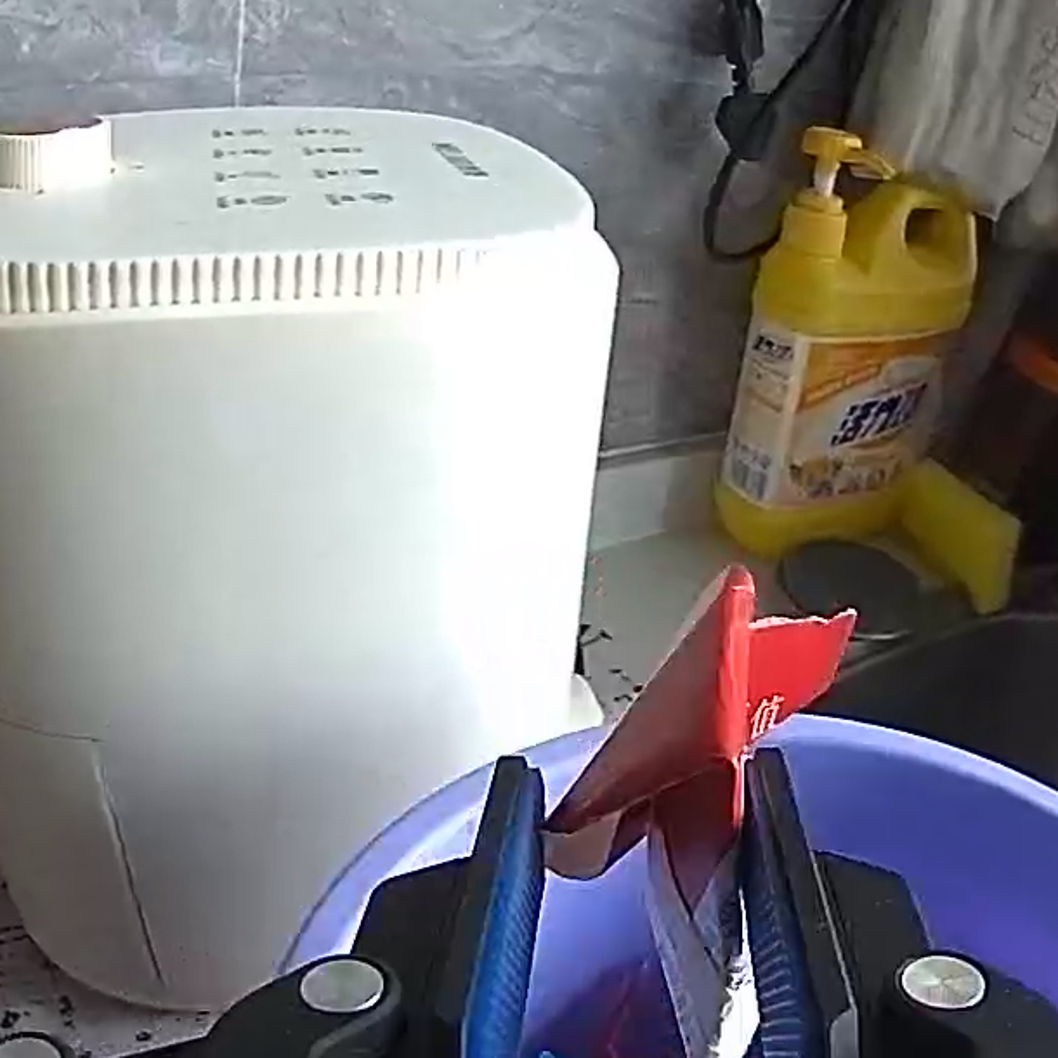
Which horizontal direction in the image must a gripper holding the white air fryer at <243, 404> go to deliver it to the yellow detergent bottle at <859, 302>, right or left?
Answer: Right
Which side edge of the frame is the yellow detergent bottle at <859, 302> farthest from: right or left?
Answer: Left
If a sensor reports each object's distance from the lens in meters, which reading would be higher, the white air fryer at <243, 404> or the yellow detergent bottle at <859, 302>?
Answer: The yellow detergent bottle
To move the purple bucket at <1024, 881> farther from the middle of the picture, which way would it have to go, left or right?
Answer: Right
